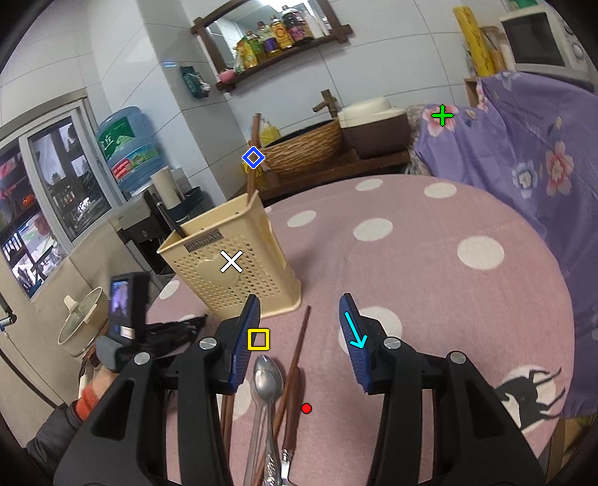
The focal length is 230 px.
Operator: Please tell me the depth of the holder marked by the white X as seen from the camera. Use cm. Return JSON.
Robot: {"estimate_cm": 26.2}
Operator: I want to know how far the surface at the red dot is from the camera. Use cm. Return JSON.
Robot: {"estimate_cm": 18.4}
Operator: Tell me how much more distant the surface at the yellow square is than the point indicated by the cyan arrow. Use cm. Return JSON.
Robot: {"estimate_cm": 20.7}
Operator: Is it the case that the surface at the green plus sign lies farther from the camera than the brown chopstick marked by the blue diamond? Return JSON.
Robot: {"estimate": true}
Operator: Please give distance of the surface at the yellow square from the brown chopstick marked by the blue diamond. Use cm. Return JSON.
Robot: {"estimate_cm": 23.9}
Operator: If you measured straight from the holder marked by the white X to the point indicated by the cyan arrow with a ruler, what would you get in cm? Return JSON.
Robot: {"estimate_cm": 21.0}
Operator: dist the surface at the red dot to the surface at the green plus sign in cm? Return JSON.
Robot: {"estimate_cm": 82.3}
